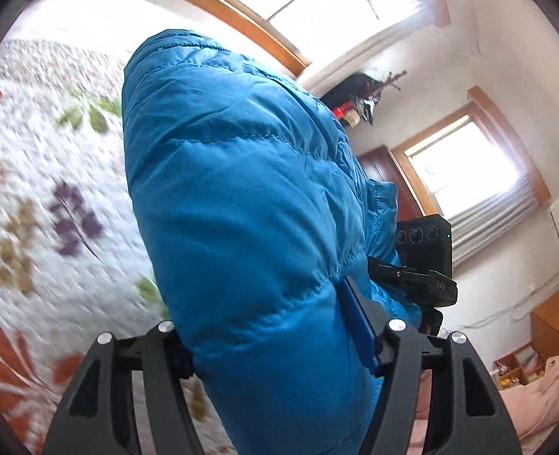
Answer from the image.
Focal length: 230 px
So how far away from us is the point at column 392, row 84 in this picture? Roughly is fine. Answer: 186 centimetres
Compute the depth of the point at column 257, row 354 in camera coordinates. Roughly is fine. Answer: 7 centimetres
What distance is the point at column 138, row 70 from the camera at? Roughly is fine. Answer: 9 centimetres
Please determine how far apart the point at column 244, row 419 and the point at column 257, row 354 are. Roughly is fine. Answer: 4 centimetres
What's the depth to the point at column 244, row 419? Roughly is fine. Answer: 7 centimetres
